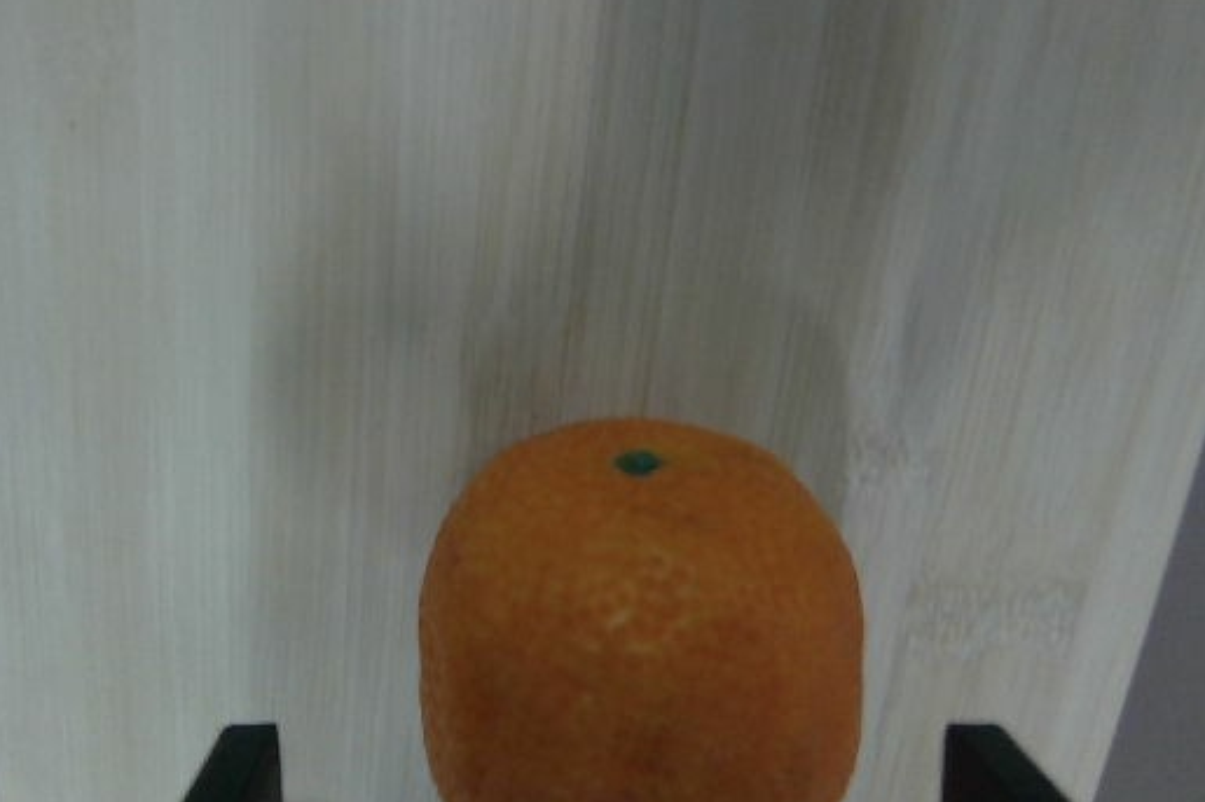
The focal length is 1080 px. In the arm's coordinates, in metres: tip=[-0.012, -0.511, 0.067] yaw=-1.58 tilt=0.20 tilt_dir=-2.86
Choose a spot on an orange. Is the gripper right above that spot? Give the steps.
Orange: at (639, 599)
Spot straight below the gripper: (602, 753)
Error right in the picture ≈ 0.004 m
Error up in the picture ≈ 0.027 m
Picture right, in the arm's axes = (cos(yaw), sin(yaw)) = (cos(-1.58), sin(-1.58)) = (-0.009, -1.000)
Picture up, in the arm's axes = (-sin(yaw), cos(yaw)) = (1.000, -0.009)
Move = error right * picture right + error up * picture up = 0.004 * (-0.009, -1.000) + 0.027 * (1.000, -0.009) = (0.027, -0.004) m
Goal = tip + move = (-0.012, -0.511) + (0.027, -0.004) = (0.015, -0.515) m
Length of the move = sqrt(0.027^2 + (-0.004)^2) = 0.027 m
Lined up (within 0.02 m)? 0.027 >= 0.02, so no
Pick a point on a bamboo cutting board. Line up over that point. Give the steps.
Bamboo cutting board: at (384, 139)
Spot straight below the gripper: (602, 753)
Error right in the picture ≈ -0.031 m
Error up in the picture ≈ 0.085 m
Picture right, in the arm's axes = (cos(yaw), sin(yaw)) = (cos(-1.58), sin(-1.58)) = (-0.009, -1.000)
Picture up, in the arm's axes = (-sin(yaw), cos(yaw)) = (1.000, -0.009)
Move = error right * picture right + error up * picture up = -0.031 * (-0.009, -1.000) + 0.085 * (1.000, -0.009) = (0.085, 0.030) m
Goal = tip + move = (-0.012, -0.511) + (0.085, 0.030) = (0.073, -0.481) m
Length of the move = sqrt(0.085^2 + 0.030^2) = 0.090 m
Lined up already (within 0.02 m)? 0.090 >= 0.02, so no
